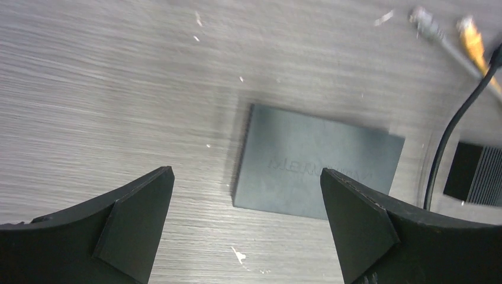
For alignment with the yellow plug, is a rightward move of the end effector required?
Answer:
Yes.
The yellow plug: how far in front of the fingers, along the direction the hand points? Tell me briefly.
Answer:
Close to 17.2 cm.
